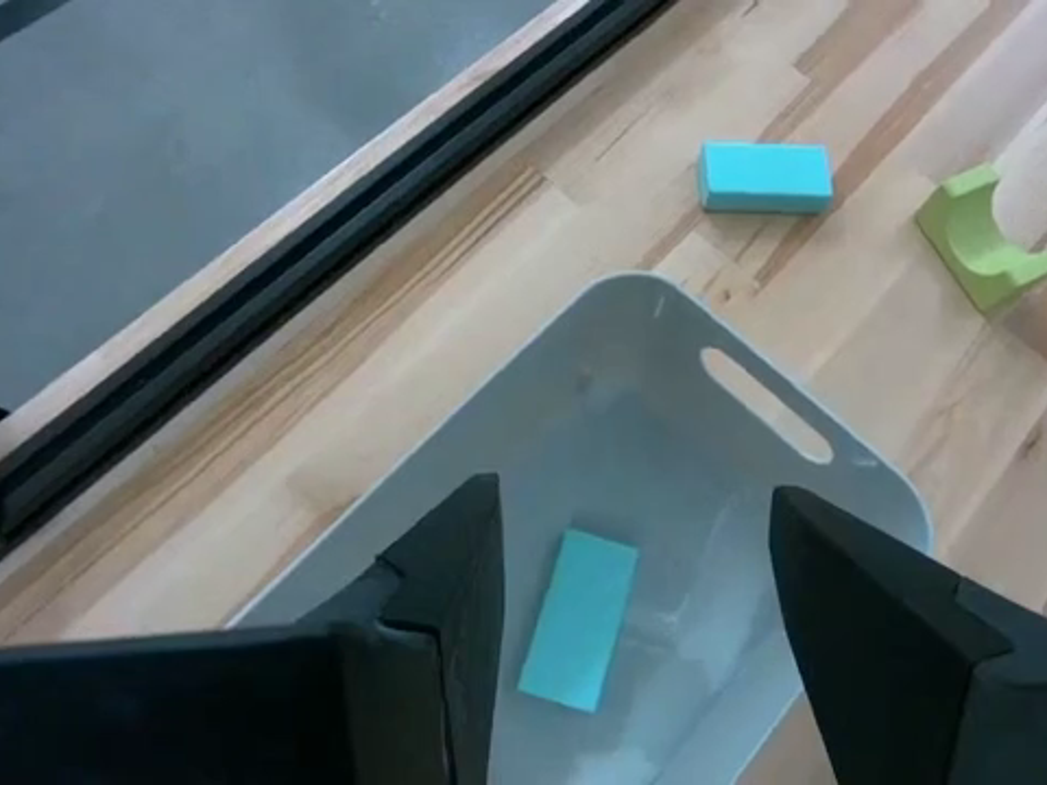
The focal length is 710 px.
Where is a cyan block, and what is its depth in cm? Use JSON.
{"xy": [572, 622], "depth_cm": 25.9}
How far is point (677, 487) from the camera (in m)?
0.294
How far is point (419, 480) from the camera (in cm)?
22.8
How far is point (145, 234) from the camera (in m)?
1.231
